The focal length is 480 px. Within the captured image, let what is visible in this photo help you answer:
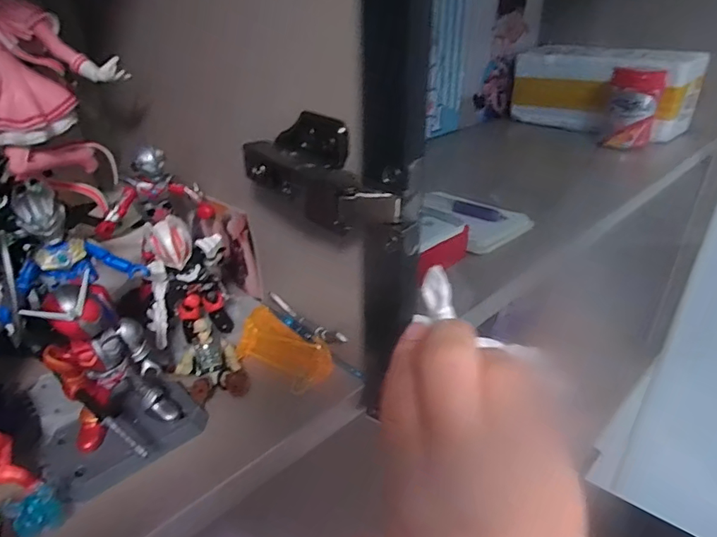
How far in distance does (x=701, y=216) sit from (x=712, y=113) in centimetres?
15.0

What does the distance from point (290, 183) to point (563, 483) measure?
0.154 m

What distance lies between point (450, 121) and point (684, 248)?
16.14 inches

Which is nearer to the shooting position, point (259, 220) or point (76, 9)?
point (259, 220)

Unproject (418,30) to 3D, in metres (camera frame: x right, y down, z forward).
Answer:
(0.019, -0.077, 0.160)

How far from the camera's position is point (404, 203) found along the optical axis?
19.8 centimetres

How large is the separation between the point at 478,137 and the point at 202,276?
0.511 metres

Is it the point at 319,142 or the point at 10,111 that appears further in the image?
the point at 10,111

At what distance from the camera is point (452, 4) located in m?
0.625

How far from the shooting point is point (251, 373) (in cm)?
25.4

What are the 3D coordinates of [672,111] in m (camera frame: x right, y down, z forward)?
(0.398, -0.199, 0.631)

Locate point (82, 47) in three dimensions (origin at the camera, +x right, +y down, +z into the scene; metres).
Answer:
(-0.205, -0.163, 0.362)

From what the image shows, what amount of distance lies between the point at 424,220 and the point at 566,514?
21.9cm

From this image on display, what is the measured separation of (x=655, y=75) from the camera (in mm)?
590

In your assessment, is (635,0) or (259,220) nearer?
(259,220)

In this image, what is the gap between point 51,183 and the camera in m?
0.350

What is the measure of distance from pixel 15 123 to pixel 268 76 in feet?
0.616

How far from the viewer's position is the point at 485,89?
74.7 cm

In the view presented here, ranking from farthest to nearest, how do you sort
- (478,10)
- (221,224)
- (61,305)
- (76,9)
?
(478,10) → (76,9) → (221,224) → (61,305)

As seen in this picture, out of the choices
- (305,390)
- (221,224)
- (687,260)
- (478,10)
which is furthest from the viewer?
(687,260)

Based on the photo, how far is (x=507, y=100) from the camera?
31.17 inches

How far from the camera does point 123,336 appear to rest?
19.8cm

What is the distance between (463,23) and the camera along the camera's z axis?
25.61 inches
